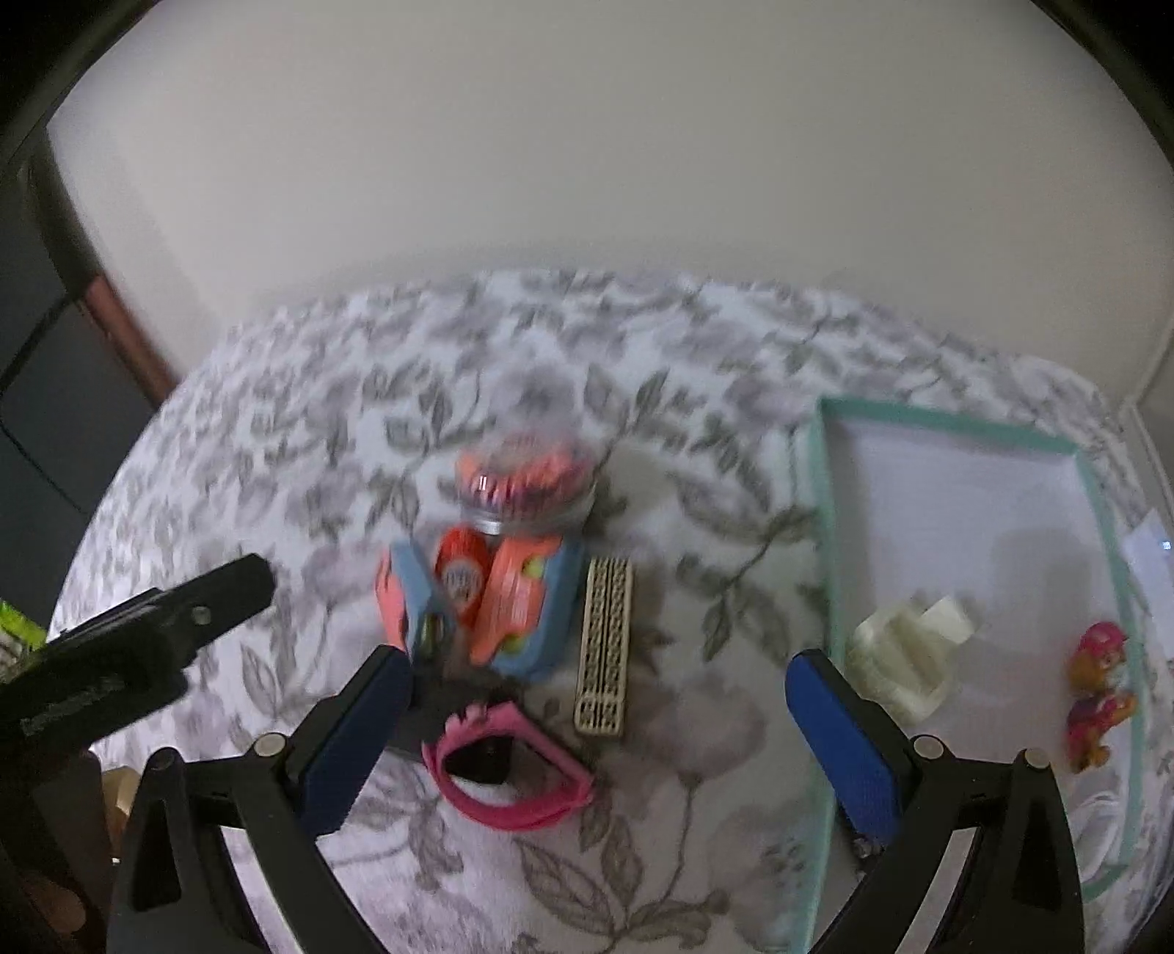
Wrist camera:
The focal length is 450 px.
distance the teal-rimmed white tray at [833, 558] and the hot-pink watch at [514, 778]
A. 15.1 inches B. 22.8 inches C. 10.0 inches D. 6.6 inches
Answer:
D
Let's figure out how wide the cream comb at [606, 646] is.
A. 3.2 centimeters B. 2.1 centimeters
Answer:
B
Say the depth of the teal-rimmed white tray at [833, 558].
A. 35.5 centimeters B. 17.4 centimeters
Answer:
B
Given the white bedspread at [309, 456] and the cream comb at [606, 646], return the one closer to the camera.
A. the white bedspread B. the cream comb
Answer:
B
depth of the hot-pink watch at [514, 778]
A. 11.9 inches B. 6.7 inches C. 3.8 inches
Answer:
B
